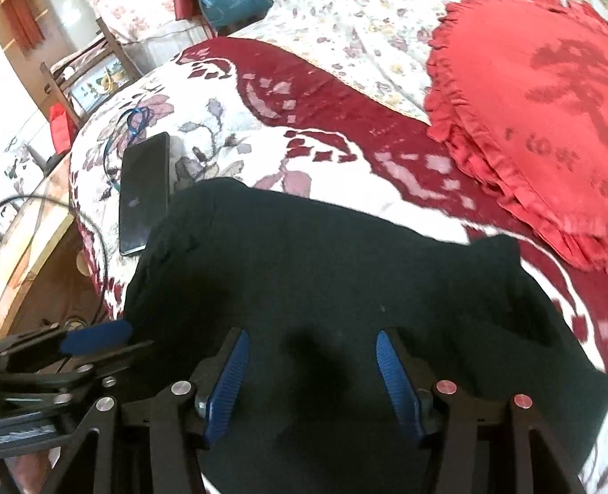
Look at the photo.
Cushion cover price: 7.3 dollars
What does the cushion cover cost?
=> The cushion cover costs 7.3 dollars.
What's the range from the camera to the spot at (235, 127)? Roughly is fine. Reply in plain English.
=> Somewhere near 35 cm.
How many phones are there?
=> One phone
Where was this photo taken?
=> Over a bed with floral bedding
Point (263, 427) is less than 20 cm from camera, true? Answer yes or no.
=> yes
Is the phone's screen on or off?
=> The phone's screen looks off.
